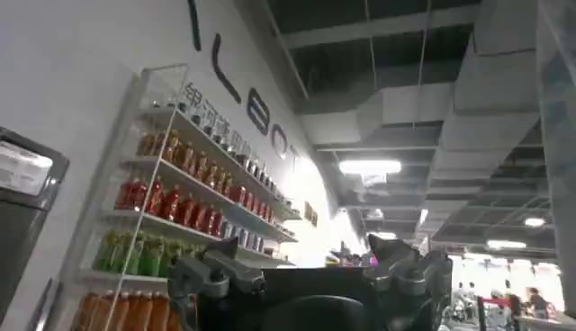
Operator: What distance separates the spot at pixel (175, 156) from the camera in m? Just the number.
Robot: 1.91
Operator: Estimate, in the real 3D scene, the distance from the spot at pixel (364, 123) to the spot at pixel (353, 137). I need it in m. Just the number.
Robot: 0.42
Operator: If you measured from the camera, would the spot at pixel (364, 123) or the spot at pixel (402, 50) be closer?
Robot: spot at pixel (402, 50)
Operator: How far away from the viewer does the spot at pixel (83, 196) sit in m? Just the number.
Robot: 1.67
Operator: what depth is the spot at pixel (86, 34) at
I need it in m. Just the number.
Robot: 1.70
